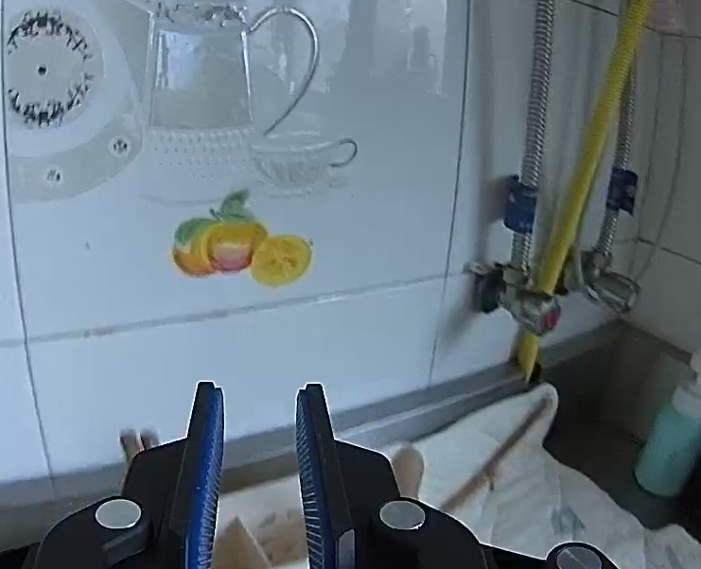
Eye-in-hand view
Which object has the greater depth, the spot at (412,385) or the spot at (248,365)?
The spot at (412,385)
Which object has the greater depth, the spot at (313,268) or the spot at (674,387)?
The spot at (674,387)
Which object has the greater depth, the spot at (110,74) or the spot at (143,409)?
The spot at (143,409)
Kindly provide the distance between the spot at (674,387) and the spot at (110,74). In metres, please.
~0.668 m
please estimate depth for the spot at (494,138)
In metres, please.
~0.471 m
